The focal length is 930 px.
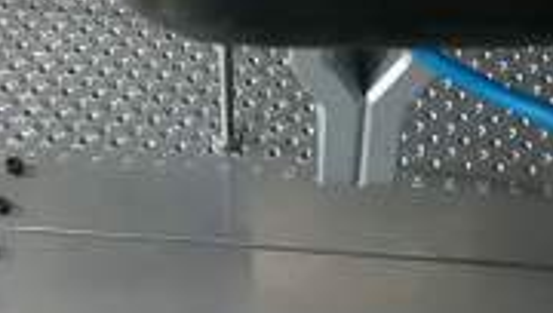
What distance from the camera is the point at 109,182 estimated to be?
57.1 cm

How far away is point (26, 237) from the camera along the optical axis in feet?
1.785

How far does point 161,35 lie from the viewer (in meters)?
0.654

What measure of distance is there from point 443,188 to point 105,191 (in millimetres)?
206

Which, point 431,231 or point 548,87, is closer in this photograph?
point 431,231

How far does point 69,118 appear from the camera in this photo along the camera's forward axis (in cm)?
60.3

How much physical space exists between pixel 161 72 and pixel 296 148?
0.368ft

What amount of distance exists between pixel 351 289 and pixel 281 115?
0.448 ft

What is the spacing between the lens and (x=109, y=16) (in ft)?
2.178

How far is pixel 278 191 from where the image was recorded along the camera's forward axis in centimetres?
57.0

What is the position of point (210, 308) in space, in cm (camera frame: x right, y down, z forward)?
(-3.6, 8.3, 51.8)

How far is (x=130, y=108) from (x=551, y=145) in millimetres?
272

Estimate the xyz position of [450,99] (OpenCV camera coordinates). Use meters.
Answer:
(0.116, -0.038, 0.622)

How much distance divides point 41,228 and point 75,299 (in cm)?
5.3

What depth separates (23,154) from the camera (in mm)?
583

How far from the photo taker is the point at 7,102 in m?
0.610

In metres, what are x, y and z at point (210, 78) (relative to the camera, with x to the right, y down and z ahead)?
(-0.045, -0.053, 0.628)

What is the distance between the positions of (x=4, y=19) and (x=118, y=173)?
0.544 feet

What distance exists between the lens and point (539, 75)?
0.638 metres
